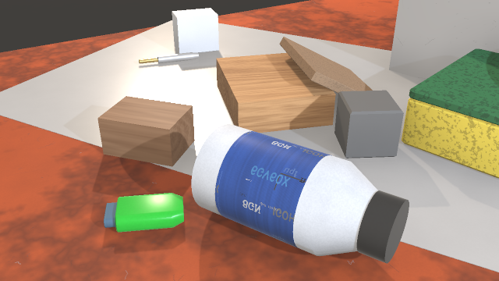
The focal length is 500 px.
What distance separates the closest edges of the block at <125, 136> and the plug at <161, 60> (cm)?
12.8 cm

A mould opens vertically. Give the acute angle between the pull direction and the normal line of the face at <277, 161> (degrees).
23 deg

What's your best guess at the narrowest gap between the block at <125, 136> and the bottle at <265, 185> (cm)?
4.7 cm

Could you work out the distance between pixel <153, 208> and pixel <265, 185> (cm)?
6.7 cm

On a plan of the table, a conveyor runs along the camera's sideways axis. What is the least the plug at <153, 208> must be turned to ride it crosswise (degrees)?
82 deg

